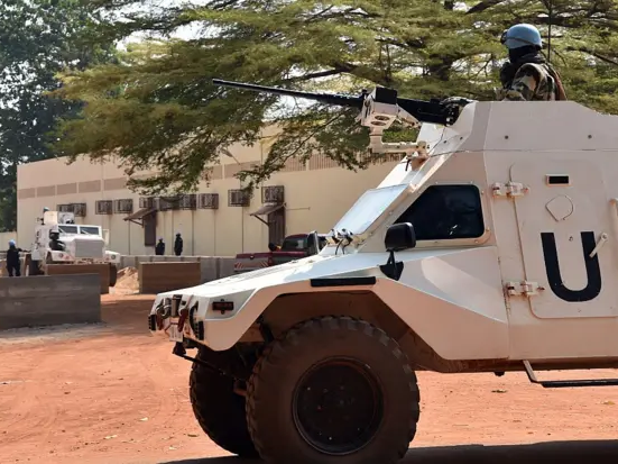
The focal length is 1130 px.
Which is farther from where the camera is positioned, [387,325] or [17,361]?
[17,361]

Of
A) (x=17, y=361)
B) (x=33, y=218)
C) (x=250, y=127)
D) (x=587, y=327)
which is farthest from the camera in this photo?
(x=33, y=218)

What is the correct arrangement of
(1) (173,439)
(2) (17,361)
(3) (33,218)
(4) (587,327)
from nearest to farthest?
(4) (587,327) < (1) (173,439) < (2) (17,361) < (3) (33,218)

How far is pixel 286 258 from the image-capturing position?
25764 mm

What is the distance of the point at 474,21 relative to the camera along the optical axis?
24657mm

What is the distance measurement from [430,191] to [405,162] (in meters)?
1.08

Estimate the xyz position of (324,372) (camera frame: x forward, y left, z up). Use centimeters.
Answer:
(757, -11, -94)

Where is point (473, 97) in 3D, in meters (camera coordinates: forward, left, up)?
(23.37, -3.42, 2.79)

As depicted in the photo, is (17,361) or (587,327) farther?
(17,361)

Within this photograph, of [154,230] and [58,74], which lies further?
[154,230]

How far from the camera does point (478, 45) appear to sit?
23.2 metres

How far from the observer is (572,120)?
864 cm

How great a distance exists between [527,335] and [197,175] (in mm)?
18271

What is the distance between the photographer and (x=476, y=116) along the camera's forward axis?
8.56 meters

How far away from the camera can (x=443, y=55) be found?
24310 mm

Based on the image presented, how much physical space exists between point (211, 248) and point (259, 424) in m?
41.2

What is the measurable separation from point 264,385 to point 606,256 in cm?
279

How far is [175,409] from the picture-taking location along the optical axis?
12.3 m

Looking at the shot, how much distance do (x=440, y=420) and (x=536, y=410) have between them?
111 centimetres

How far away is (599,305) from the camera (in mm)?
8197

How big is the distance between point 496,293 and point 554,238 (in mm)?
666

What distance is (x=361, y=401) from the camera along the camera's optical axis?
7619mm

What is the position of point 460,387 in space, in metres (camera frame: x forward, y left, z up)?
(13.48, -1.81, -1.85)
